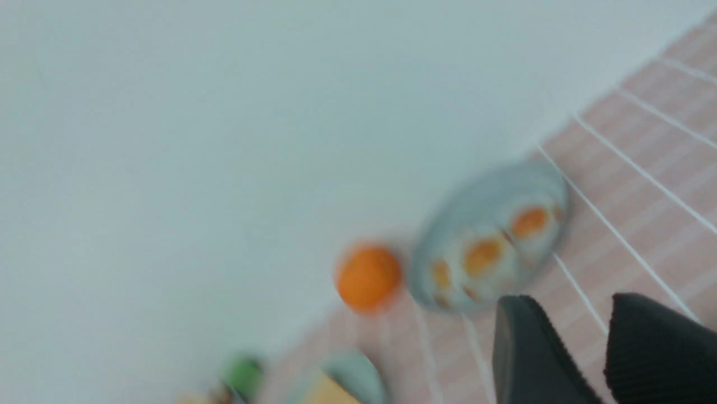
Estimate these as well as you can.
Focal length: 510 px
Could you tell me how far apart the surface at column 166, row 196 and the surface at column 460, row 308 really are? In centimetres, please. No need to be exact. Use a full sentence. In the real scene, the surface at column 166, row 196 and the surface at column 460, row 308 are separated by 35 cm, point to point.
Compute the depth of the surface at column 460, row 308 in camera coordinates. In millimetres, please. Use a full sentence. The surface at column 460, row 308 sits 477 mm from the camera.
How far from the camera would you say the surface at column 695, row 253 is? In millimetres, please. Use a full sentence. The estimated depth of the surface at column 695, row 253 from the camera is 348 mm.
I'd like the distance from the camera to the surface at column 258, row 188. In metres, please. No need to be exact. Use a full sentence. The surface at column 258, row 188 is at a depth of 0.58 m.
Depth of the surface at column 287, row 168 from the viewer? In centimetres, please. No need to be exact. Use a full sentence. Measured from the camera, the surface at column 287, row 168 is 57 cm away.
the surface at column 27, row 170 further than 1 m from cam no
